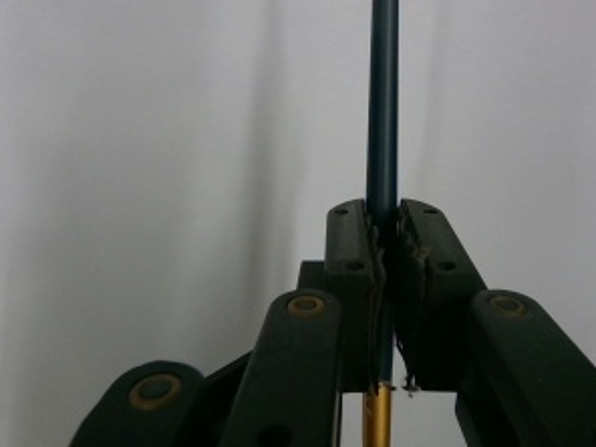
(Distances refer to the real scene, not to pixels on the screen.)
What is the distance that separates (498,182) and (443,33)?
6.9 centimetres

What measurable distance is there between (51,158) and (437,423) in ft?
0.637

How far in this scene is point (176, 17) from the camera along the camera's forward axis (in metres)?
0.181

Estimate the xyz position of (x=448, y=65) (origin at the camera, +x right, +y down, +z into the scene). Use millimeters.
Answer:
(65, -68, 182)

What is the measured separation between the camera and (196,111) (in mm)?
182

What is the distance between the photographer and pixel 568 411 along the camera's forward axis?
0.048 metres

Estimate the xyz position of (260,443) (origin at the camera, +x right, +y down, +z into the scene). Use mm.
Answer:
(-4, 25, 49)

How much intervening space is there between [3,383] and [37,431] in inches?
0.92

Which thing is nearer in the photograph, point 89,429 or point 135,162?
point 89,429

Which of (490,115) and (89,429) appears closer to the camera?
(89,429)

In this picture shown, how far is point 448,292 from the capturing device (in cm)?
7.5

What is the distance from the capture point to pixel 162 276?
18.3 cm

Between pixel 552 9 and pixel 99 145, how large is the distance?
0.202 m

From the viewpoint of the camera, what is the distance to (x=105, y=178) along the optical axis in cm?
18.2

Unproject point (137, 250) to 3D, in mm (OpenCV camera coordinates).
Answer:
(-64, 11, 182)

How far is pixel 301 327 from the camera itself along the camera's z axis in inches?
2.62

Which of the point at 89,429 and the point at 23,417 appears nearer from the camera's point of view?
the point at 89,429

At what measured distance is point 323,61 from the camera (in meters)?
0.182

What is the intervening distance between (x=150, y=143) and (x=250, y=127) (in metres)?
0.041

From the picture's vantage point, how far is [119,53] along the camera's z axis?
181mm

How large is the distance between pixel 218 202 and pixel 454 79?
0.113m
